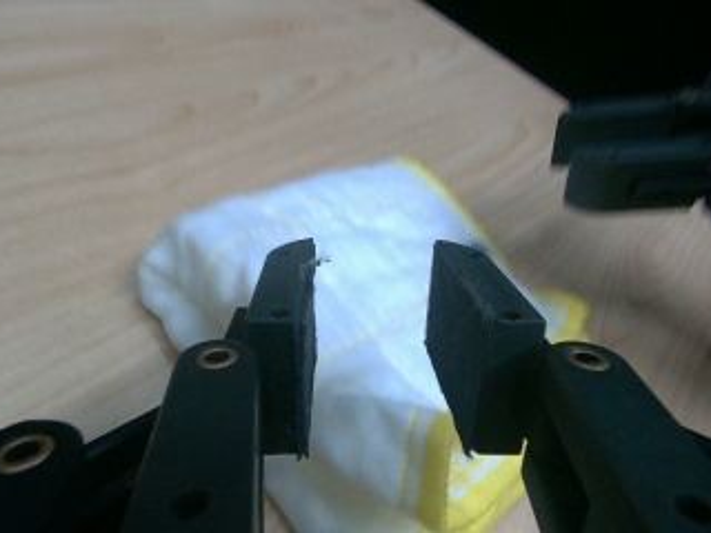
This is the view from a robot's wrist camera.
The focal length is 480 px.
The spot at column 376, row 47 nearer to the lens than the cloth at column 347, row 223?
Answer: no
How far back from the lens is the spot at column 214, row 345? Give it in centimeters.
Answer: approximately 7.2 cm
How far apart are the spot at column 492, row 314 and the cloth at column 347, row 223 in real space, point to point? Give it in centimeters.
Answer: approximately 11.5 cm
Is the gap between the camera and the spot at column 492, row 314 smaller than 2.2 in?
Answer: no
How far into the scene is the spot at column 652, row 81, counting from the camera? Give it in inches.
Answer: approximately 18.6 in
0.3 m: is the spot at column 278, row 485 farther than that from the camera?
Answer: no
